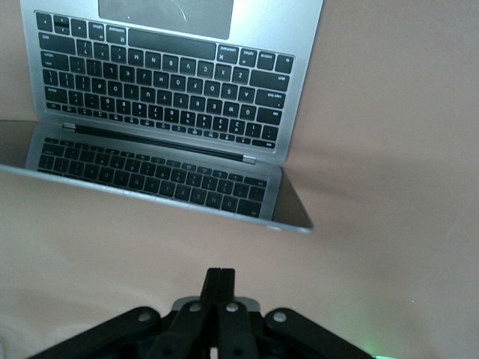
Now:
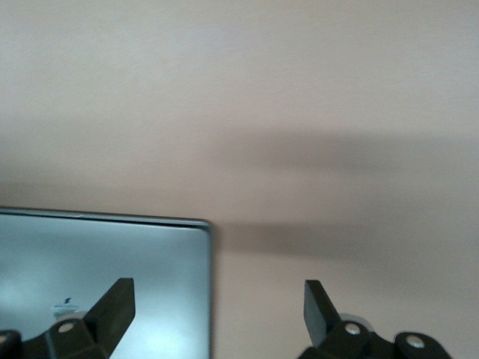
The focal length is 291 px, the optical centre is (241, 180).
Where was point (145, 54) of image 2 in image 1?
out of view
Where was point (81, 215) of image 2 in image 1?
out of view
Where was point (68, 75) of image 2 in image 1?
out of view
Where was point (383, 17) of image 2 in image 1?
out of view
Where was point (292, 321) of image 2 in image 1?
[382, 90]
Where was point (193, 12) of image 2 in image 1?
out of view
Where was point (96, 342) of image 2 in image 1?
on the gripper
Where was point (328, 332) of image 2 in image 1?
on the gripper
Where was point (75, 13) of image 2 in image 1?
out of view
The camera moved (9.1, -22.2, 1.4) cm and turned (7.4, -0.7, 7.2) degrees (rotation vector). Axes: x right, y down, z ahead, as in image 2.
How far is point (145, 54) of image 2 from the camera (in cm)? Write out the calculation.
Same point in image 1: out of view, so can't triangulate
Estimated depth ≈ 23.8 cm
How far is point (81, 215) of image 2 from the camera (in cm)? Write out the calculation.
Same point in image 1: out of view, so can't triangulate
Estimated depth ≈ 27.8 cm
